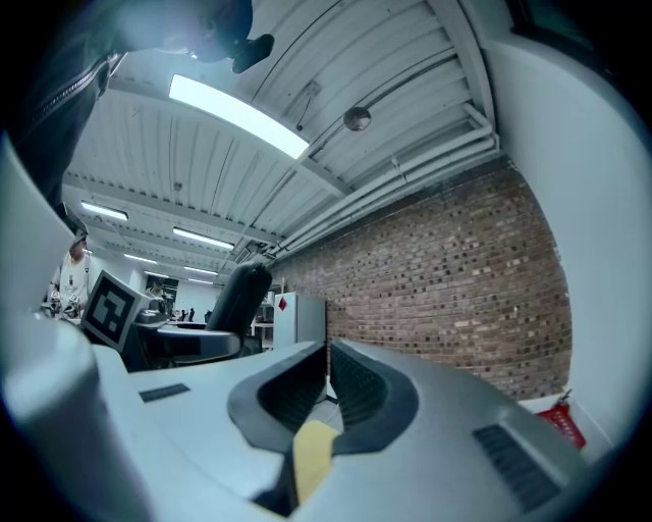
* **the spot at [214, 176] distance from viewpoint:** 1.59 m.
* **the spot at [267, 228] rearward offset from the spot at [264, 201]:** 0.78 m.
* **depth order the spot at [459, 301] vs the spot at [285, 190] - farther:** The spot at [285, 190].
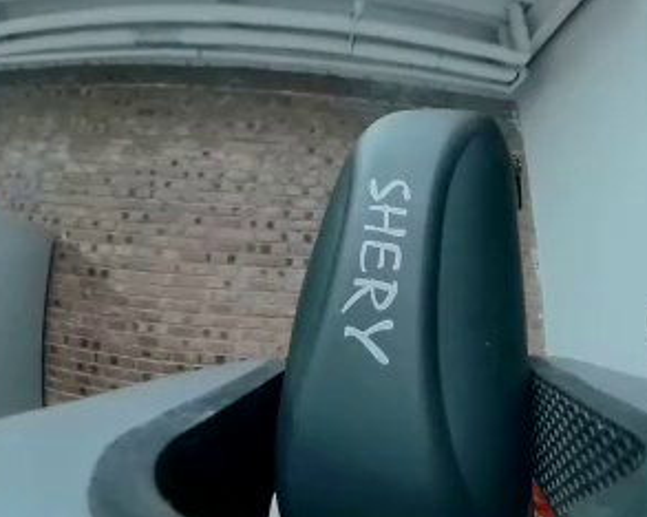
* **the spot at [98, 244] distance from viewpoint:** 1.61 m.
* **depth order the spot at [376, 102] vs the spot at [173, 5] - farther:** The spot at [376, 102].
